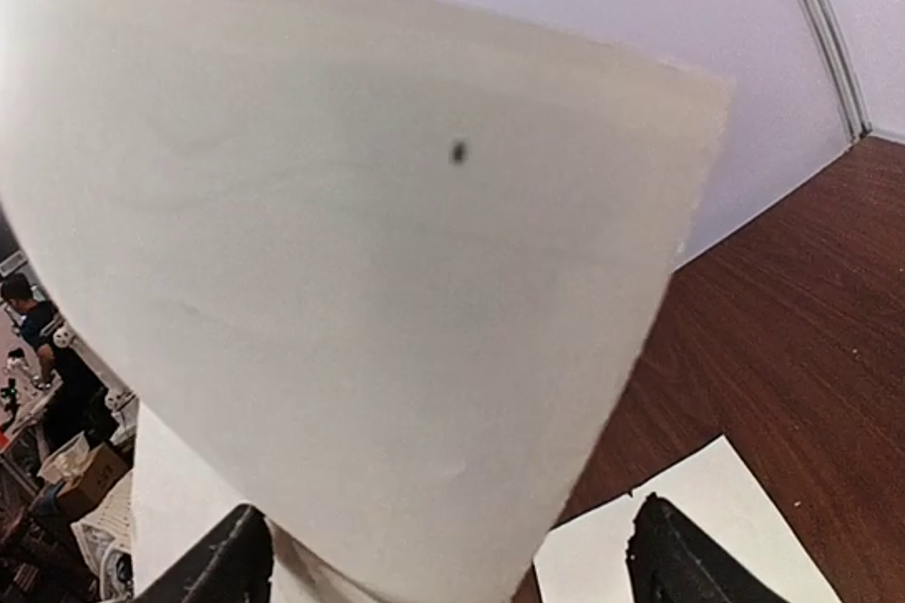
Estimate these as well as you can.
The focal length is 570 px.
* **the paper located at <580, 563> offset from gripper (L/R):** right by 0.105 m
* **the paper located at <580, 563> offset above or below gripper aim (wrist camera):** down by 0.302 m
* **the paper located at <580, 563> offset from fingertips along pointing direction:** 0.185 m
